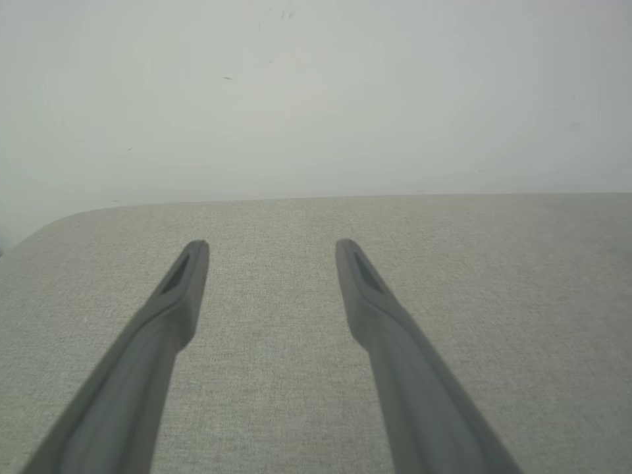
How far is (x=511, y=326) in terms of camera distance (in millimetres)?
268

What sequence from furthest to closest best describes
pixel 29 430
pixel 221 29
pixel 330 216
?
1. pixel 221 29
2. pixel 330 216
3. pixel 29 430

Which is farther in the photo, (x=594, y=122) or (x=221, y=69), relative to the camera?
(x=594, y=122)

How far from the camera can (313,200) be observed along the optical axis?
0.482m

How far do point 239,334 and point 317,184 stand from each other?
45.1 centimetres

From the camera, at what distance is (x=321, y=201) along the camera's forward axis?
477 millimetres

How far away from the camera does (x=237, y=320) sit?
26.6cm

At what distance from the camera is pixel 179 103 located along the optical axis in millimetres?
562

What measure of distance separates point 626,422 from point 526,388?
5.9cm

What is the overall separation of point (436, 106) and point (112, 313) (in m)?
0.603

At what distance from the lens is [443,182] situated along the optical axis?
679 mm

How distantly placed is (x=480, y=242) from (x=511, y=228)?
0.059 meters

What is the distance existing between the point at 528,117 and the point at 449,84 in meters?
0.173

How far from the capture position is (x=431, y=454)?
55 millimetres

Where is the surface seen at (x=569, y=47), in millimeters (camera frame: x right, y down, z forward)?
(438, -329, 566)

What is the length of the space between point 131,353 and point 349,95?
1.945ft

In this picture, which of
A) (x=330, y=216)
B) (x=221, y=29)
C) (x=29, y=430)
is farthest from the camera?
(x=221, y=29)

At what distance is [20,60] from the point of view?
1.638 ft

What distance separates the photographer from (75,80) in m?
0.526

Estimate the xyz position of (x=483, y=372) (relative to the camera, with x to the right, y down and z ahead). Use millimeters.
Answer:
(116, 94, 236)

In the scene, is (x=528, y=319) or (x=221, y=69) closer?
(x=528, y=319)

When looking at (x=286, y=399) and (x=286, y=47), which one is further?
(x=286, y=47)

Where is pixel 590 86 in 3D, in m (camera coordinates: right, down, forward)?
(0.500, -0.275, 0.602)
